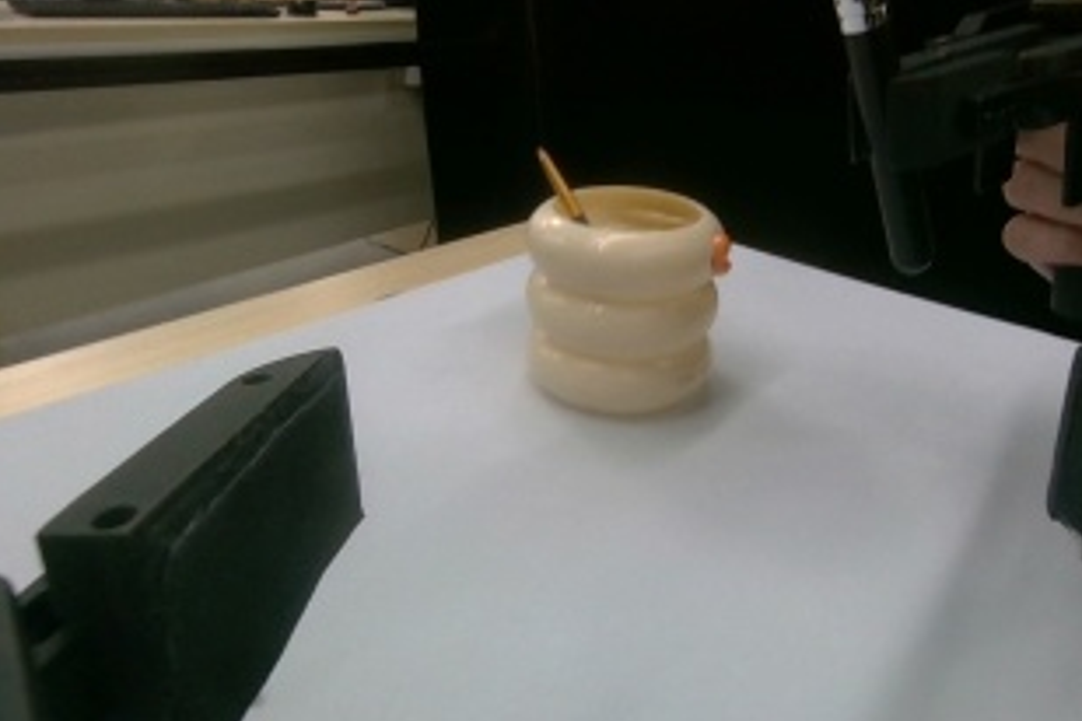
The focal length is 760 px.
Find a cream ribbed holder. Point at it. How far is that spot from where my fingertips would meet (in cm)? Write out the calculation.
Where the fingertips would meet: at (688, 380), depth ≈ 11.4 cm
Cream ribbed holder: at (621, 292), depth ≈ 36.0 cm
Ahead = object depth - fingertip depth = 36.0 - 11.4 = 24.6 cm
Right of the fingertips ≈ -1.1 cm
Down from the fingertips ≈ -2.5 cm
Straight-line distance = sqrt(ahead^2 + right^2 + down^2) = sqrt(24.6^2 + (-1.1)^2 + (-2.5)^2) = 24.8 cm
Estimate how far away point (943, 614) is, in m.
0.285
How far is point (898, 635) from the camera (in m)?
0.275
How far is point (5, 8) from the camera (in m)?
1.304
